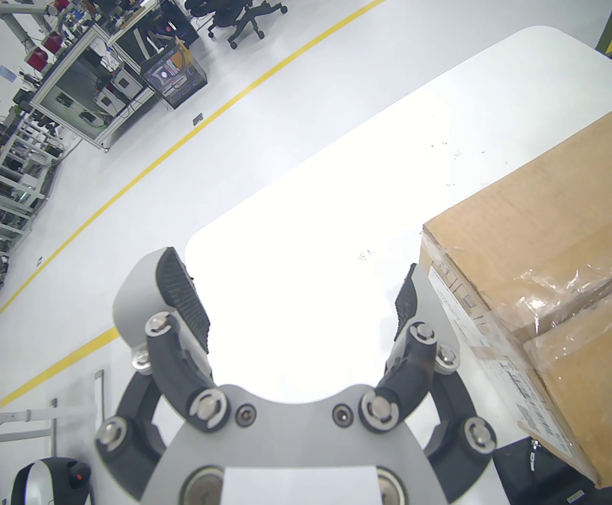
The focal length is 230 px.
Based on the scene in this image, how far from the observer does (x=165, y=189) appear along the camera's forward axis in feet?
6.246

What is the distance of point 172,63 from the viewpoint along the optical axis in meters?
2.045

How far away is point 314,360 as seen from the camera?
388mm

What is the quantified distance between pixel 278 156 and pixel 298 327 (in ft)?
4.285

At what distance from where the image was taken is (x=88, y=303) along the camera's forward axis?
6.076ft

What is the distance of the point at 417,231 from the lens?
383 mm

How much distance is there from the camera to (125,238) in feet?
6.310

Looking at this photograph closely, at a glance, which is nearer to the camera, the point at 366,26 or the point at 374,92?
the point at 374,92

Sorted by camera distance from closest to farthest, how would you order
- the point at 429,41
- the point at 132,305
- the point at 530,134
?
the point at 132,305 → the point at 530,134 → the point at 429,41

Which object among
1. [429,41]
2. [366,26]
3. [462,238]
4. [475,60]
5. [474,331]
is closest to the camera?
[462,238]

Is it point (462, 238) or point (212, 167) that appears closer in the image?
point (462, 238)

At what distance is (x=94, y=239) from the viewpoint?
215.9 centimetres

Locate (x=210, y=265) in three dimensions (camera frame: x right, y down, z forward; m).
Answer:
(-0.213, 0.026, 0.553)

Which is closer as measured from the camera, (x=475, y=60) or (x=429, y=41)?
(x=475, y=60)

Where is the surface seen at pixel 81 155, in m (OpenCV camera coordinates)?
(-3.275, -1.496, 3.233)

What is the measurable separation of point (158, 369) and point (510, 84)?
65.1 cm

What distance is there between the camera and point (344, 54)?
5.058 feet

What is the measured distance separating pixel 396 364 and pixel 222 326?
1.533 feet

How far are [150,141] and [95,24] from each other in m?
1.124

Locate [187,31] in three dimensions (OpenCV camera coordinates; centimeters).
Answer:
(-143.4, -287.5, 272.3)

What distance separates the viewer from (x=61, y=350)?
1.820 m

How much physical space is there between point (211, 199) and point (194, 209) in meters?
0.155

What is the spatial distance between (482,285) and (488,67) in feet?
1.690
